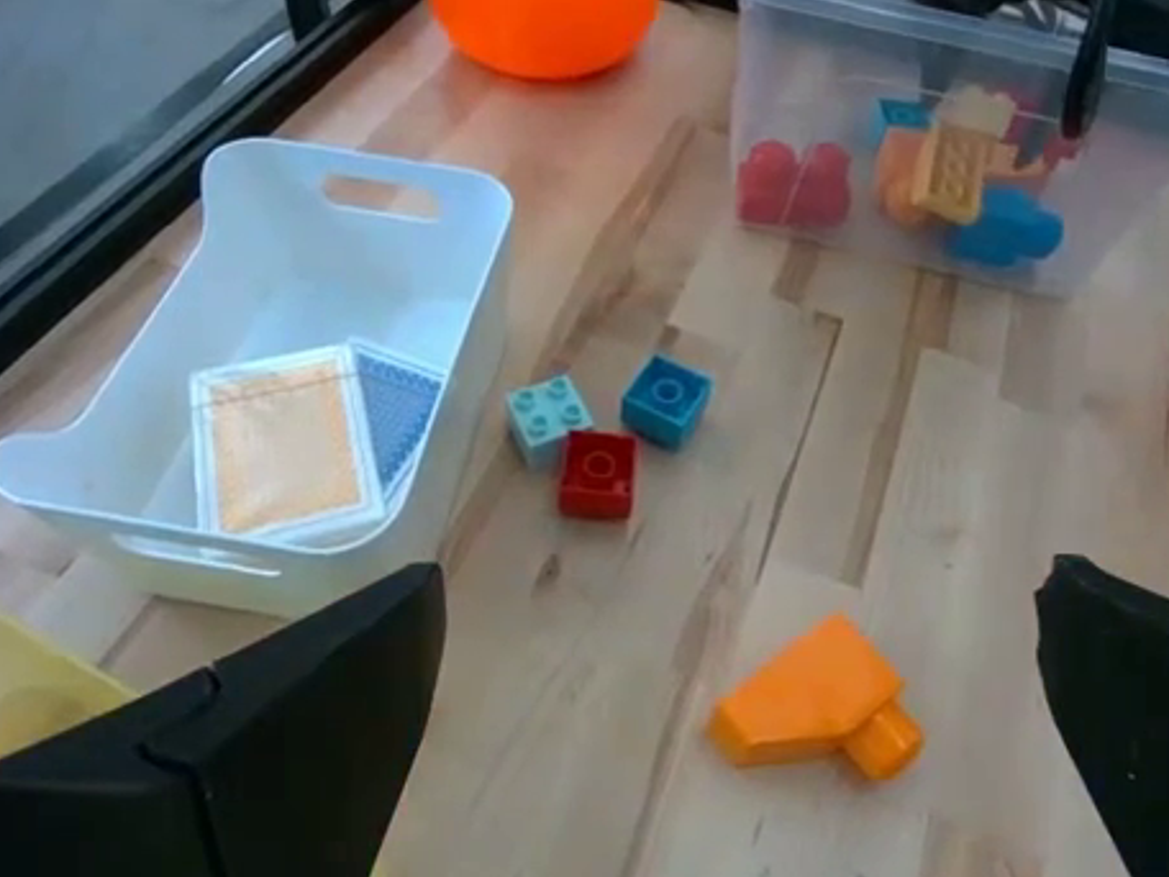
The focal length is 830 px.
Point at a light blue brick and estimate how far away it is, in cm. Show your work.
Location: (547, 419)
Opposite edges: (514, 436), (586, 410)
Size in pixels = √((586 - 514)² + (436 - 410)²) = 77 px
True size ≈ 3.4 cm
Distance from the camera = focal length × true size / size in pixels = 830 × 3.4 / 77 = 36.6 cm
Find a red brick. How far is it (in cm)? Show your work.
Location: (598, 473)
Opposite edges: (593, 520), (600, 431)
Size in pixels = √((600 - 593)² + (520 - 431)²) = 89 px
True size ≈ 3.9 cm
Distance from the camera = focal length × true size / size in pixels = 830 × 3.9 / 89 = 36.4 cm
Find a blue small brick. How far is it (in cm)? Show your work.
Location: (665, 398)
Opposite edges: (645, 439), (682, 366)
Size in pixels = √((682 - 645)² + (439 - 366)²) = 82 px
True size ≈ 4.0 cm
Distance from the camera = focal length × true size / size in pixels = 830 × 4.0 / 82 = 40.5 cm
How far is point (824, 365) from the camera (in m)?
0.432
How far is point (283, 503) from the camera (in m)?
0.310
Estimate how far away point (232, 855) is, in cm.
6.3
